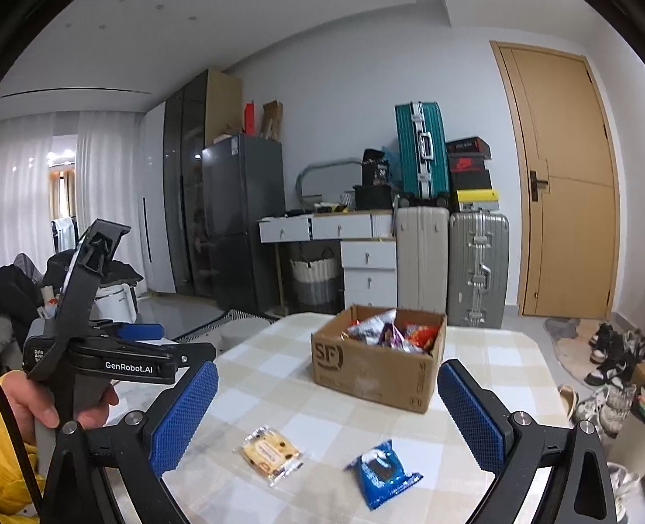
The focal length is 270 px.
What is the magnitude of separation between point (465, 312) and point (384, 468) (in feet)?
5.160

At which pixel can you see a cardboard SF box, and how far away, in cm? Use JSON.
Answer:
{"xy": [372, 369], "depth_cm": 39.8}

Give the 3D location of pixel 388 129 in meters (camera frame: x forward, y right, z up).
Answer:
(2.133, 0.570, 1.190)

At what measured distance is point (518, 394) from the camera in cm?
34.8

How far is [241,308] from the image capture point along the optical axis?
2523mm

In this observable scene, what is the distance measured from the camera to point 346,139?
2315 millimetres

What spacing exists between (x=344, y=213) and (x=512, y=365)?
5.082 ft

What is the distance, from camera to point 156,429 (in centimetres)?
5.8

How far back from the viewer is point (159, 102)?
2.880 metres

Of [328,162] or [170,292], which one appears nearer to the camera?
[328,162]

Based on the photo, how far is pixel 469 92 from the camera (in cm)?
174.4

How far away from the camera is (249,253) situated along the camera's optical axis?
231.1cm

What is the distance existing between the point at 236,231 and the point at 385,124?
5.417 ft

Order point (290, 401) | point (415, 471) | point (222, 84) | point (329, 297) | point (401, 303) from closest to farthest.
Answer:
point (415, 471) < point (290, 401) < point (401, 303) < point (329, 297) < point (222, 84)

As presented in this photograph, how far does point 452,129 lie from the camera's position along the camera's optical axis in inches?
74.72

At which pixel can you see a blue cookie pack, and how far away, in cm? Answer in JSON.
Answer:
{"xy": [383, 474], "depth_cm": 23.1}

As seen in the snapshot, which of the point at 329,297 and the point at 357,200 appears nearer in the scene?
the point at 357,200

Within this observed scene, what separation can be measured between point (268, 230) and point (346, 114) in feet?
4.378

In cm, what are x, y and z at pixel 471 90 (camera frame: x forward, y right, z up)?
(173.0, 128.5, 155.0)
